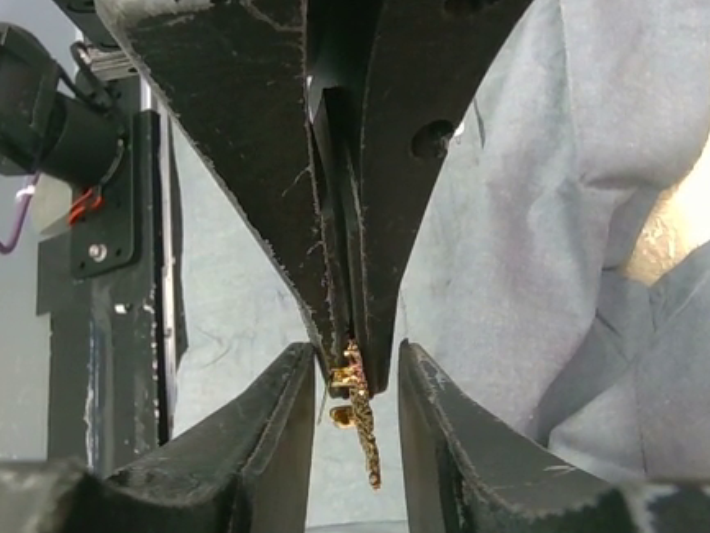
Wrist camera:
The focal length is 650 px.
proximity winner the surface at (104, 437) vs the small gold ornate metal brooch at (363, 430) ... The small gold ornate metal brooch at (363, 430)
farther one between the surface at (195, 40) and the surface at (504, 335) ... The surface at (504, 335)
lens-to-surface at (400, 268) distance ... 12.9 cm
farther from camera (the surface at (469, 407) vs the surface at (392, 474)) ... The surface at (392, 474)
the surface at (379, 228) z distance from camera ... 11.8 cm
